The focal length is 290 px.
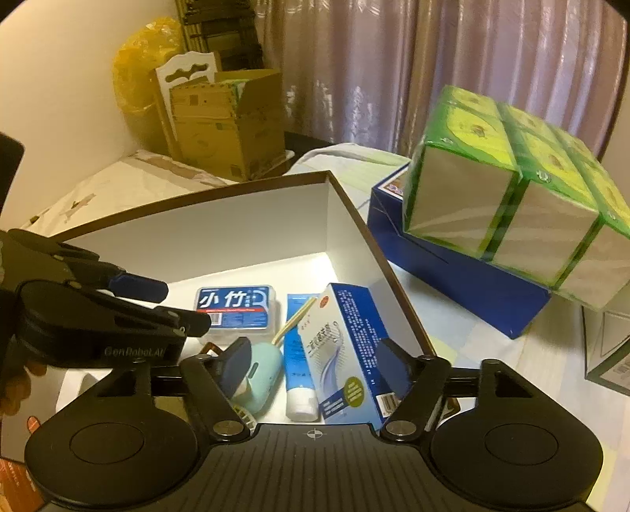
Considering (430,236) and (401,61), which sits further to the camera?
(401,61)

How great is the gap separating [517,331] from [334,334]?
21.9cm

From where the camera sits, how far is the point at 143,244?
0.920ft

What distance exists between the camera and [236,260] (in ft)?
1.110

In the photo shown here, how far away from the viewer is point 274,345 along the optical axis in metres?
0.266

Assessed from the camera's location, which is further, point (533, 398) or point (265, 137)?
point (265, 137)

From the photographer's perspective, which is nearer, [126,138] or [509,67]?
[509,67]

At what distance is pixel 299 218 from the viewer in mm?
316

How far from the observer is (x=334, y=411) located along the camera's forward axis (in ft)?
0.666

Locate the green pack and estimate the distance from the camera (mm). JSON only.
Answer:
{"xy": [523, 190], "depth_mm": 173}

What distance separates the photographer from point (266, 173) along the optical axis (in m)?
1.141

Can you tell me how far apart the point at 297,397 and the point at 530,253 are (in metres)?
0.234

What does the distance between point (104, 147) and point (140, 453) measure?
5.263 ft

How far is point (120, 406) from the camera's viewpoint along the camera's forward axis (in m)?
0.055

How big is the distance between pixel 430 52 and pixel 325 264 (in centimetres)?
108.6

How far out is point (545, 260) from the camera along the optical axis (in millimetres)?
200

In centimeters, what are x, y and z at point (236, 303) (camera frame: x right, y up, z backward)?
(-7.6, -3.0, -27.9)

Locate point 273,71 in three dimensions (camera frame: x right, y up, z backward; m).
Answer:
(-0.148, 0.723, -0.879)
